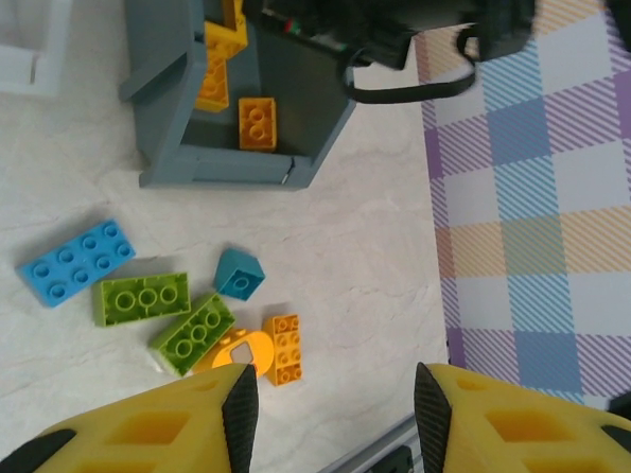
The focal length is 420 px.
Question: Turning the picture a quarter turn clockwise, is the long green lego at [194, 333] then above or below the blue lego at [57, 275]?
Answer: below

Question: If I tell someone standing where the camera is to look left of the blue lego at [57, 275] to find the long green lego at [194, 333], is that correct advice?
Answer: no

